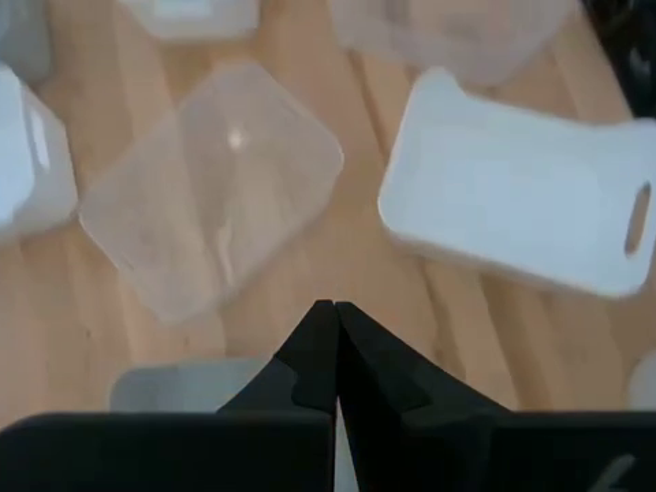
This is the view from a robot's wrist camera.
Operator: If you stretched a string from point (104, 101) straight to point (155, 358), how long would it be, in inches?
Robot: The distance is about 10.9 inches.
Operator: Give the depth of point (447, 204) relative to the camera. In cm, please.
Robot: Its depth is about 38.5 centimetres.
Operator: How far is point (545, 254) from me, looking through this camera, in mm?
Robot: That's 372 millimetres.
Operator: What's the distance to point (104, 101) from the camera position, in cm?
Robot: Maybe 45.6 centimetres.
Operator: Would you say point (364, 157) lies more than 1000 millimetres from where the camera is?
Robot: no
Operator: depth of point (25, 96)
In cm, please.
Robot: About 37.6 centimetres.
